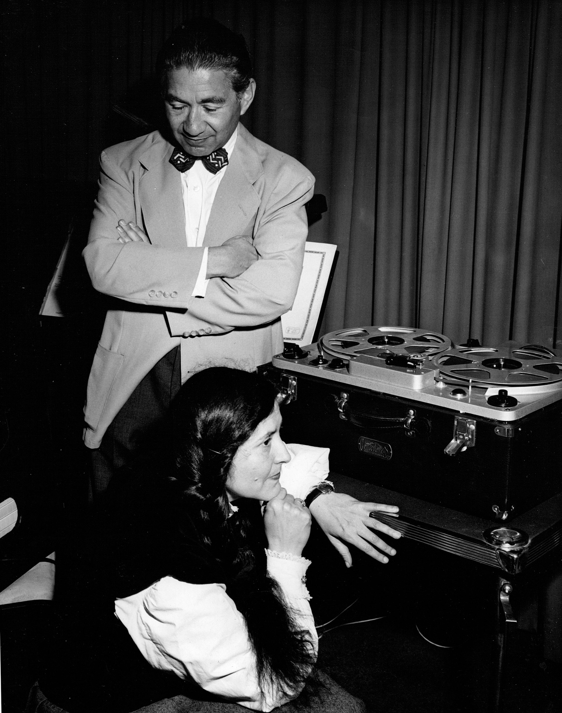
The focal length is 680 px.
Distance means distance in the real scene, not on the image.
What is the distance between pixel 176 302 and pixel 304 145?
1130 mm

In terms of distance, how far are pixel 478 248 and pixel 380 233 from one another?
1.24ft

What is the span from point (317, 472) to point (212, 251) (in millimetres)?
702

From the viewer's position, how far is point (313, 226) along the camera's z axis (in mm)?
2736

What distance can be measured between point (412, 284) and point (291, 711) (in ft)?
5.34

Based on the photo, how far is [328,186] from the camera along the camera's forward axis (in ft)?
8.86

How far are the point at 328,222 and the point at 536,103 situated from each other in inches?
34.6

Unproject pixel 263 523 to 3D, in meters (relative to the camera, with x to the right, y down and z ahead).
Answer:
(-0.04, 0.41, 1.67)

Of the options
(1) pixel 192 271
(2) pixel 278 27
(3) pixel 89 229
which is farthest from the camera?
(2) pixel 278 27

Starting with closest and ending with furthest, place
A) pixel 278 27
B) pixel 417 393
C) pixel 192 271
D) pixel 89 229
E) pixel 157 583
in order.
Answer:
pixel 157 583 < pixel 417 393 < pixel 192 271 < pixel 89 229 < pixel 278 27

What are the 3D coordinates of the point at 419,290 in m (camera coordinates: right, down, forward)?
(0.51, -0.24, 2.53)

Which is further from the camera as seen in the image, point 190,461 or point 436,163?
point 436,163

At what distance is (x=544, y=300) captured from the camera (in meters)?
2.25

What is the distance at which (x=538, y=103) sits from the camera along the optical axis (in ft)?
7.01

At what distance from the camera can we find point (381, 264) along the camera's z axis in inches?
101

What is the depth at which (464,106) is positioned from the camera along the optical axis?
7.49ft

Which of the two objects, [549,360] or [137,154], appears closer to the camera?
[549,360]

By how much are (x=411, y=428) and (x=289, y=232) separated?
2.44ft

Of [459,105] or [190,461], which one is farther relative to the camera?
[459,105]

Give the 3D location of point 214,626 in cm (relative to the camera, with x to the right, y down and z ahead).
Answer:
(-12, 47, 118)

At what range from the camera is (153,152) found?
2.10m

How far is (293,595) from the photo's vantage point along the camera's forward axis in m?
1.39

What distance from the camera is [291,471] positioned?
1701 mm
